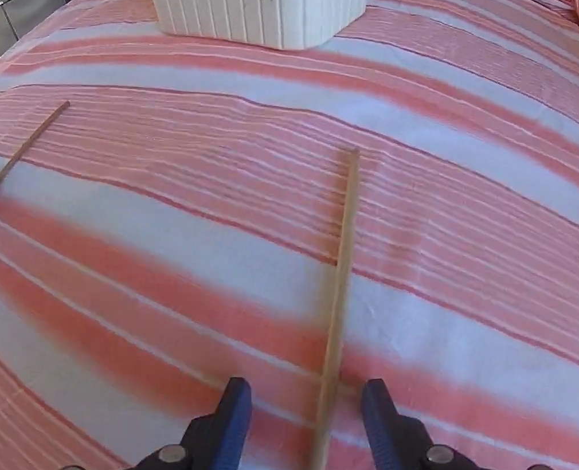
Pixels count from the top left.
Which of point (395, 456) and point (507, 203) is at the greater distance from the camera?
point (507, 203)
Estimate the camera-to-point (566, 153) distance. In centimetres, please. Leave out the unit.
17.6
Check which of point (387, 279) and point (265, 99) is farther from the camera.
point (265, 99)
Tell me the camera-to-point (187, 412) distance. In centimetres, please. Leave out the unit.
11.2
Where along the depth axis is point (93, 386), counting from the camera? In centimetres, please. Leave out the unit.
11.7
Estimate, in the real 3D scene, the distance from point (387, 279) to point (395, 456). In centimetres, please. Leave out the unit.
7.7
